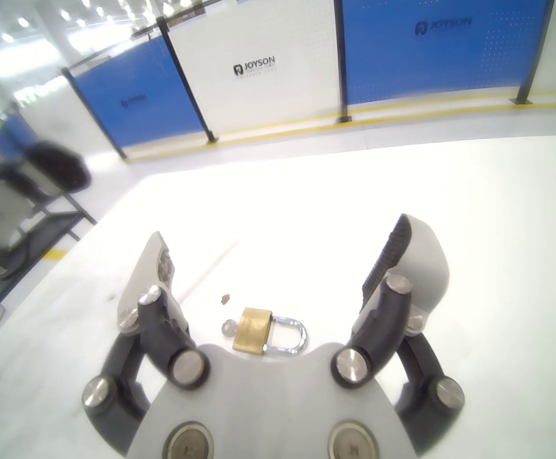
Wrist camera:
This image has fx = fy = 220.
Query: Estimate how far the surface at (71, 57) lies from the surface at (199, 87) in the physical scene.
[A] 504 cm
[B] 162 cm
[C] 286 cm
[D] 92 cm
Result: B
Query: Which object, the surface at (199, 87) or the surface at (385, 375), has more distance to the camera?
[A] the surface at (385, 375)
[B] the surface at (199, 87)
Result: B
Query: I want to know how far the surface at (506, 216) is from the camera.
[A] 87 cm
[B] 26 cm
[C] 47 cm
Result: B
Query: For the log: distance between the surface at (385, 375) and the surface at (275, 280)?
[A] 8 cm
[B] 15 cm
[C] 27 cm
[D] 51 cm
Result: B
